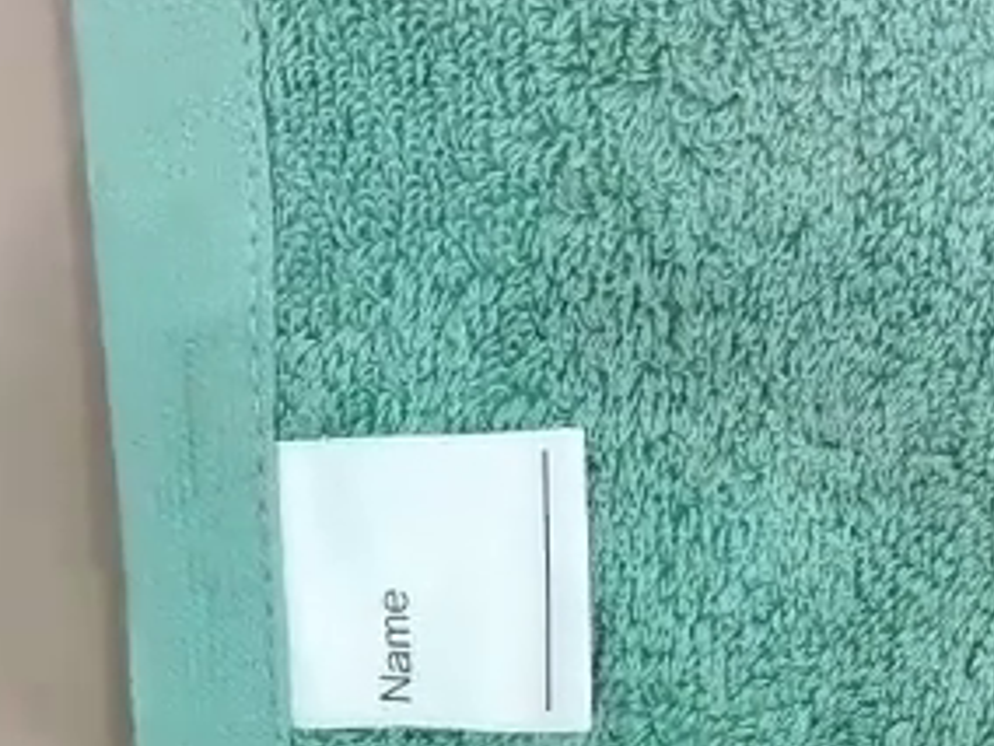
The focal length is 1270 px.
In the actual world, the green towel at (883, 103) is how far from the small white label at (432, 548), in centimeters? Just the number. 6.6
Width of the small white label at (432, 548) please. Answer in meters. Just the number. 0.032
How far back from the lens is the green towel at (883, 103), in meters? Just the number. 0.117
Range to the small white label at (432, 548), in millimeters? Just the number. 131
